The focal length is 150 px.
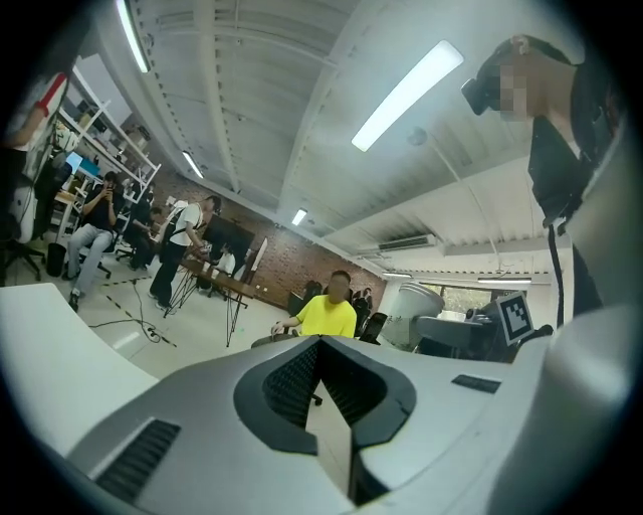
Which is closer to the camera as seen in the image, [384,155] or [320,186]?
[384,155]

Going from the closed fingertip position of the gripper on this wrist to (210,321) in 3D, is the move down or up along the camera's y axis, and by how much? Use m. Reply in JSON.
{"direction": "down", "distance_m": 0.907}

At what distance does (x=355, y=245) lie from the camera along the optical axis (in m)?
5.201

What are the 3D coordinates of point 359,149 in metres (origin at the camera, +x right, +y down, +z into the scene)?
(0.498, -1.469, 1.768)

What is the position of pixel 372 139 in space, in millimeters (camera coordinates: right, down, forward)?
(470, -1119, 1180)

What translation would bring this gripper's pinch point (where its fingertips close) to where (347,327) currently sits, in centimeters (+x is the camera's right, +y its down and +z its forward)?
(21.0, 55.5, 114.5)

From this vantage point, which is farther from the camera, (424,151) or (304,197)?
(304,197)

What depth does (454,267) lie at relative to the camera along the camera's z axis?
357.0 centimetres

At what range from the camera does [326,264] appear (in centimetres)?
544.0

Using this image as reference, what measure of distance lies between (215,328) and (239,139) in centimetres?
329.2

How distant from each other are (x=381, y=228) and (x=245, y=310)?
3.721m

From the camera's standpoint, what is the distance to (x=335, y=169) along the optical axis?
7.621 feet

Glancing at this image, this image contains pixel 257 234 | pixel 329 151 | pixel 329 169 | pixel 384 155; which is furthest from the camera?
pixel 257 234

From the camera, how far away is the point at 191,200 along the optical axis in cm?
381.7

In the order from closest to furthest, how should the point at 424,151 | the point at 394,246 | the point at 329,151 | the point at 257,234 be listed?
the point at 424,151 → the point at 329,151 → the point at 394,246 → the point at 257,234

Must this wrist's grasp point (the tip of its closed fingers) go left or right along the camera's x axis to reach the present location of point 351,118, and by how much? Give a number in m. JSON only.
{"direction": "right", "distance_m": 0.327}

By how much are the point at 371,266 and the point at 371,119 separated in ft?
17.870

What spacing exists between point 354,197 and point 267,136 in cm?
191.3

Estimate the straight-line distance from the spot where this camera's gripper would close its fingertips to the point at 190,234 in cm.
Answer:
201.3

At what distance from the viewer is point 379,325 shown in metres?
2.228

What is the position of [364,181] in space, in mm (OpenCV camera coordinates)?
(698, -1275, 2328)

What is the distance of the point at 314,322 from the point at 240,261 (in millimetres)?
3135

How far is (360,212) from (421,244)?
1474mm

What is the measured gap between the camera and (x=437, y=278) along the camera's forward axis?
4.364m

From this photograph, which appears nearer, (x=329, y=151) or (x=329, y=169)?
(x=329, y=151)

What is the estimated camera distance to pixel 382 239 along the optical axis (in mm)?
4018

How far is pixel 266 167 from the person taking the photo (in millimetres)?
2897
